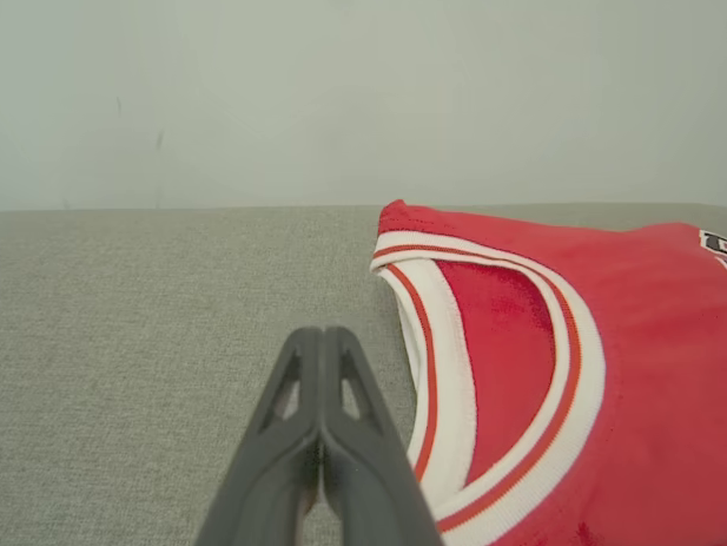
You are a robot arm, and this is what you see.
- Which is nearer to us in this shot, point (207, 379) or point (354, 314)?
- Point (207, 379)
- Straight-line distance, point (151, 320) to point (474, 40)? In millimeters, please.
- ~387 millimeters
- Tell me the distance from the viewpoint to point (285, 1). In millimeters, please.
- ~505 millimeters
